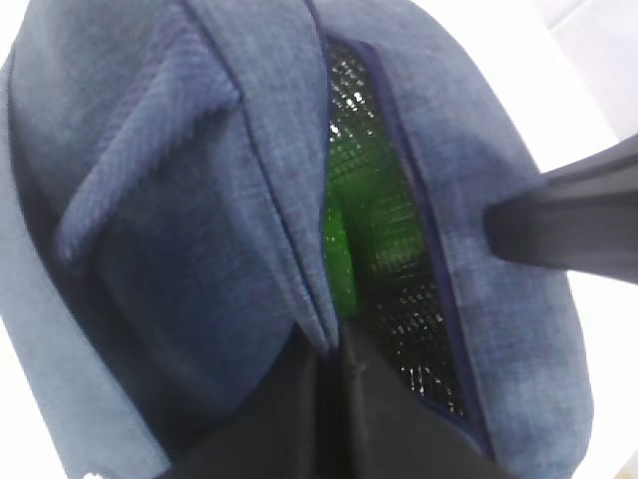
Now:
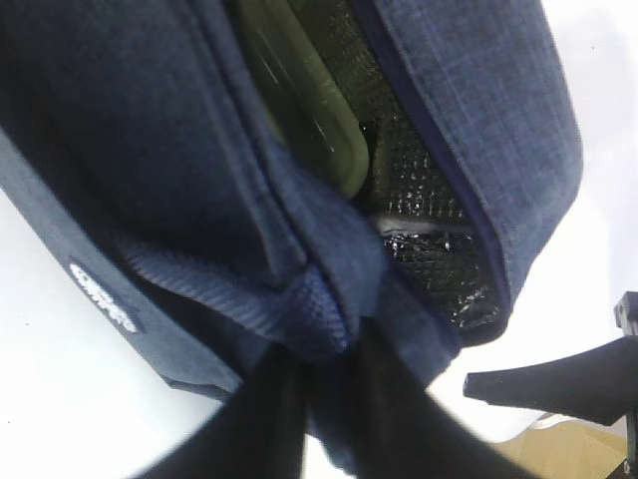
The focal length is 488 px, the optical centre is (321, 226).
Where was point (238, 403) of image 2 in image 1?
on the gripper
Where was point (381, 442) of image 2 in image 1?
on the gripper
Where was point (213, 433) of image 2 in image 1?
on the gripper
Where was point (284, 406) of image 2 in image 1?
on the gripper
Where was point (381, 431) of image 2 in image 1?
on the gripper
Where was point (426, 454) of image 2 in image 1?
on the gripper
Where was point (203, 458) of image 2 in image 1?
on the gripper
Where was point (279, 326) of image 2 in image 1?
moved
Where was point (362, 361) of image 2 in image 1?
on the gripper
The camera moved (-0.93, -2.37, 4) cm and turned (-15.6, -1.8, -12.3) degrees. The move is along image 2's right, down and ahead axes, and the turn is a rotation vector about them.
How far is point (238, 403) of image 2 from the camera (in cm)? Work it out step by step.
In image 1: it moves with the camera, so can't triangulate
Depth by eye ≈ 8.0 cm
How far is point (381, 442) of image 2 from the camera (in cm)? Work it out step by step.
In image 1: it moves with the camera, so can't triangulate
Depth by eye ≈ 7.0 cm
